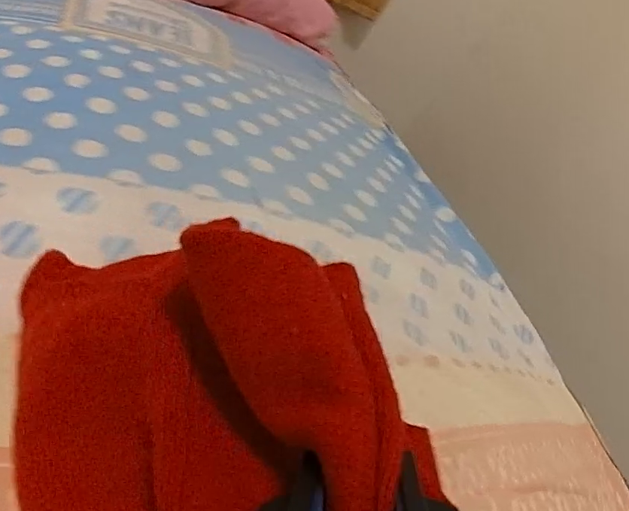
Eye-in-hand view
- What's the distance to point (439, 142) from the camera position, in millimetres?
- 1817 millimetres
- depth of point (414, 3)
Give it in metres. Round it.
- 1.63 metres
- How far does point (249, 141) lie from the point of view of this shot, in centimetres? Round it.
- 53 centimetres
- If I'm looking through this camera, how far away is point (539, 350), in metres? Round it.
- 0.57 metres
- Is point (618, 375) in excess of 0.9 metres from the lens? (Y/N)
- Y
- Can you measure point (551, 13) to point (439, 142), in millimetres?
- 719 millimetres
